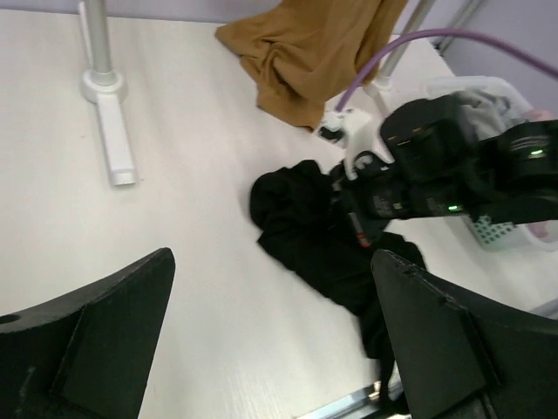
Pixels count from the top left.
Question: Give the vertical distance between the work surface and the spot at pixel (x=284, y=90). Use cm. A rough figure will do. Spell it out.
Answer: two centimetres

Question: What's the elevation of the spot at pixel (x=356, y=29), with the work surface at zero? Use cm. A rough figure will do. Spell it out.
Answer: nineteen centimetres

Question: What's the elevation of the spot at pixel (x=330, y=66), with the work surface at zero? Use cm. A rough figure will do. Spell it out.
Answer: fourteen centimetres

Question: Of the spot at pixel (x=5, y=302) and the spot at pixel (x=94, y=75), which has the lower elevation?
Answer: the spot at pixel (x=5, y=302)

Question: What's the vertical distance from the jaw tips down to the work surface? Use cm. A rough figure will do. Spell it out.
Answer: twenty-nine centimetres

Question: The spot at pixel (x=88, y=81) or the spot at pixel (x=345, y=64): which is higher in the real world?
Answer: the spot at pixel (x=345, y=64)

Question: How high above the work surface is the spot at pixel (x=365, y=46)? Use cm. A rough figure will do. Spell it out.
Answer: eighteen centimetres

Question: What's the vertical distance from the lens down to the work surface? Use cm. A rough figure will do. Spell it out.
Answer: forty-two centimetres

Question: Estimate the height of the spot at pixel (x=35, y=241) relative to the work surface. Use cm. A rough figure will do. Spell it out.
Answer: zero centimetres

